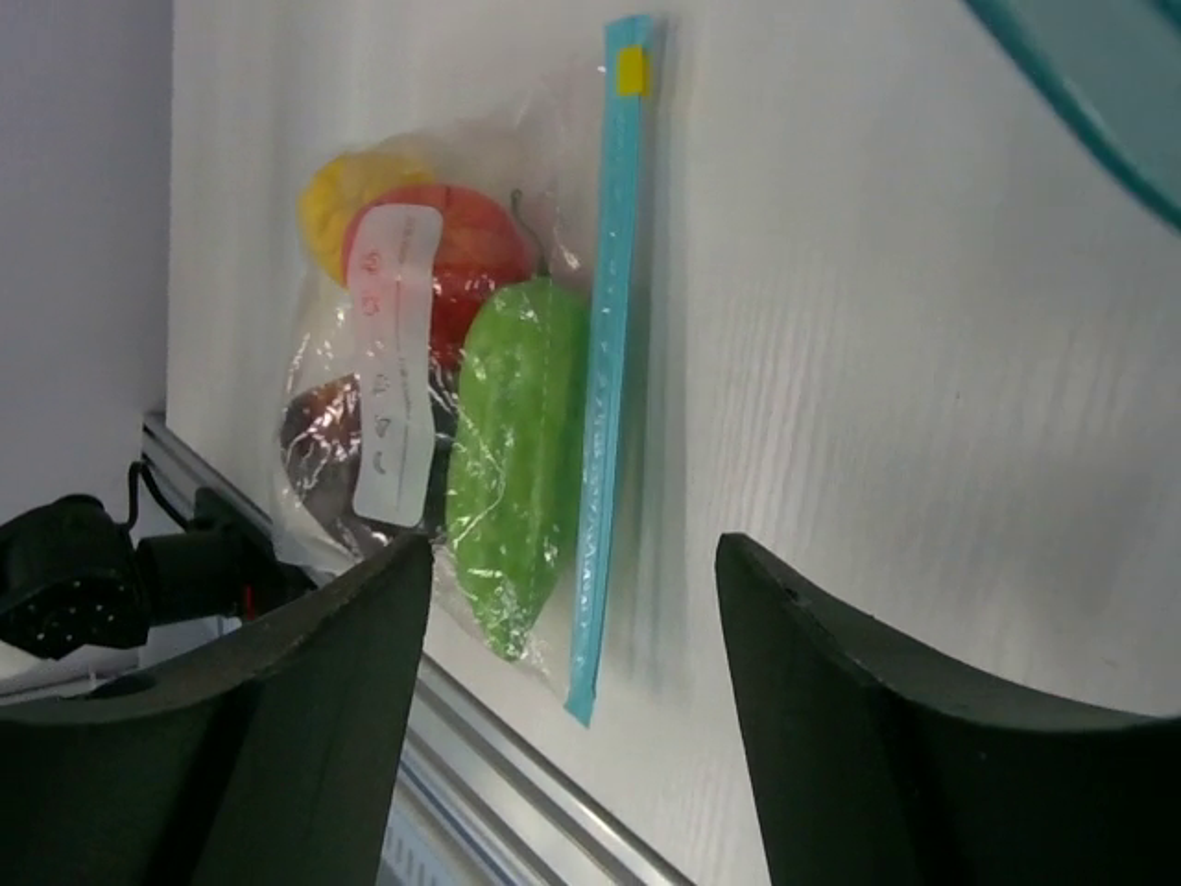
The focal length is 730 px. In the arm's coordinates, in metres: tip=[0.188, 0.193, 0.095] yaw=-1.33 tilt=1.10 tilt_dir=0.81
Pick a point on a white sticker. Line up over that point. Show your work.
White sticker: at (388, 360)
Going straight down, the gripper lands at: (784, 516)
Offset right in the image ≈ -0.110 m
Offset up in the image ≈ 0.047 m
Image right, in the arm's axes = (cos(yaw), sin(yaw)) = (cos(-1.33), sin(-1.33)) = (0.238, -0.971)
Image up, in the arm's axes = (-sin(yaw), cos(yaw)) = (0.971, 0.238)
Move = offset right * image right + offset up * image up = -0.110 * (0.238, -0.971) + 0.047 * (0.971, 0.238) = (0.019, 0.118) m
New position = tip + move = (0.188, 0.193) + (0.019, 0.118) = (0.207, 0.311) m
Length of the move = sqrt(0.019^2 + 0.118^2) = 0.120 m
Lined up before the move (within 0.02 m)? 0.120 >= 0.02, so no
